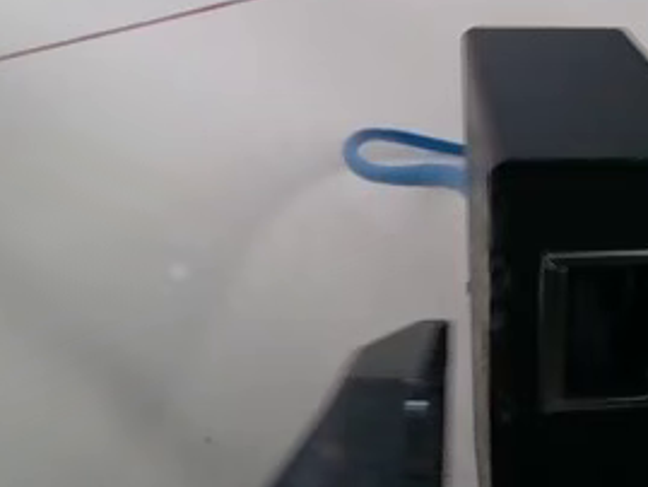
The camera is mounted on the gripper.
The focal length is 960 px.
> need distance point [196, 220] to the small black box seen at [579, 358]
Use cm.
20.1
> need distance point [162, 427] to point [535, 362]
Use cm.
15.2
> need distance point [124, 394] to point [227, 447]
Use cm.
2.6
